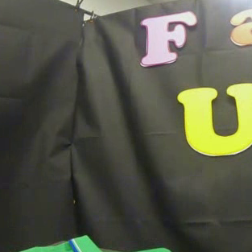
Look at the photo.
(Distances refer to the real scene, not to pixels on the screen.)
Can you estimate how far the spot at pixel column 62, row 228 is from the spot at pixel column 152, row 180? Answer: About 16.6 in.
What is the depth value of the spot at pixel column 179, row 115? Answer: About 40.8 in.
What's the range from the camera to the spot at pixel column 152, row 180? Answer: About 39.2 in.
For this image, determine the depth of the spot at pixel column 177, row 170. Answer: About 38.2 in.
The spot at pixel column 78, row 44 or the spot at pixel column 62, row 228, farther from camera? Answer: The spot at pixel column 78, row 44.
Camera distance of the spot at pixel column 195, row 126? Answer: About 39.1 in.
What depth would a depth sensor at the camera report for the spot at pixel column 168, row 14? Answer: About 47.2 in.
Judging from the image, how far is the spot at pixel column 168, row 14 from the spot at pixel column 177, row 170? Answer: About 34.1 in.
